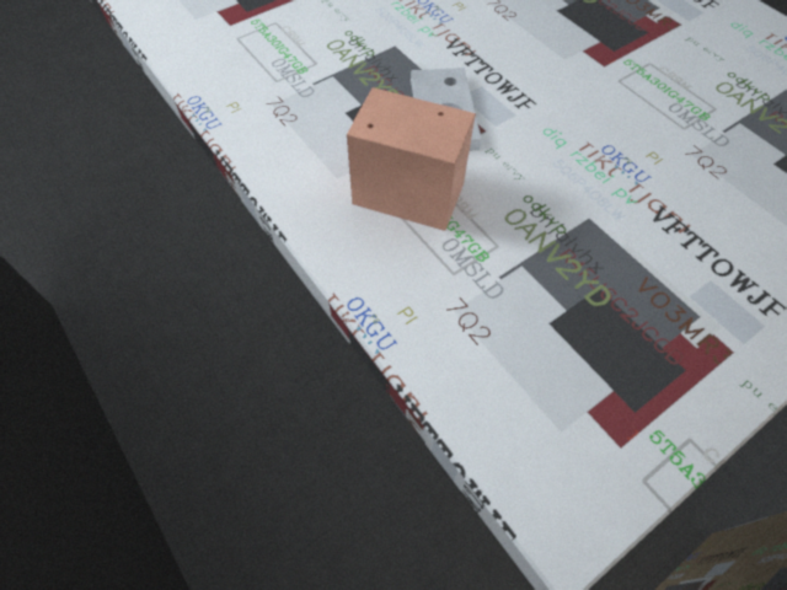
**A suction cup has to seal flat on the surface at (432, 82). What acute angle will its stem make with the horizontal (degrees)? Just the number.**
90

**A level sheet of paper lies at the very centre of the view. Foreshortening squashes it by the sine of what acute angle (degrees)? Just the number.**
59

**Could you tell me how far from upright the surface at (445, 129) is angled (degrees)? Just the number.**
90

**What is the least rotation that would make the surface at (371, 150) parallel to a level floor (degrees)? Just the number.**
90

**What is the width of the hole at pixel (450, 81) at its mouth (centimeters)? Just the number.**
1

